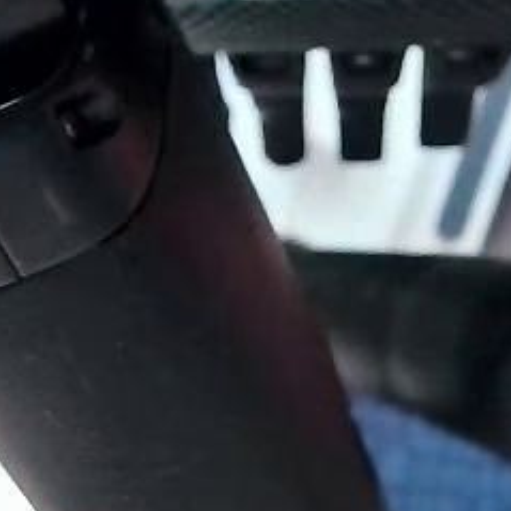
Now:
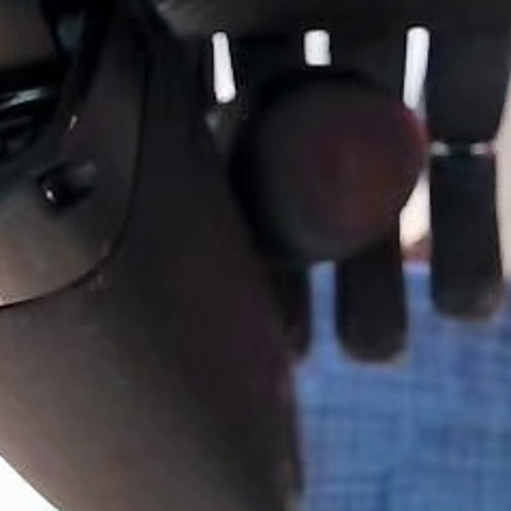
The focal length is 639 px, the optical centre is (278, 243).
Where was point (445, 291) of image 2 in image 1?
moved
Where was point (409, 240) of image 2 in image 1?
out of view
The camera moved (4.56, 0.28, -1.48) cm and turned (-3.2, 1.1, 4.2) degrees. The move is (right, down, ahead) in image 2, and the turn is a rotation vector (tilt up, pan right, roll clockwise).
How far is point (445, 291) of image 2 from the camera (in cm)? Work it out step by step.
Match in image 1: it moved, so can't triangulate
Depth ~ 13.5 cm
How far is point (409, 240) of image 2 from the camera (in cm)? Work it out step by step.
Match in image 1: out of view, so can't triangulate
Depth ~ 15.9 cm
